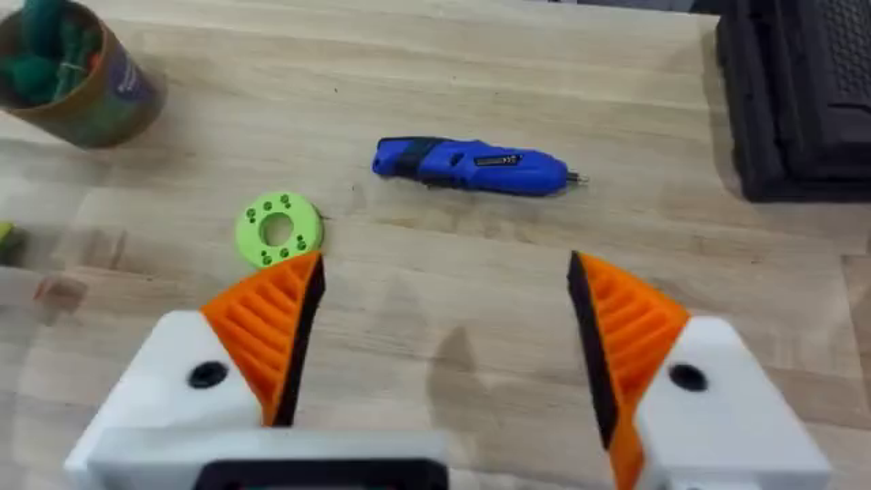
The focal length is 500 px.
<question>Please, the length of the screwdriver @ (468, 166)?
A: 11 centimetres
B: 22 centimetres</question>
<answer>B</answer>
<question>Would you say the screwdriver @ (468, 166) is wider than 7 centimetres?
A: No
B: Yes</question>
<answer>A</answer>
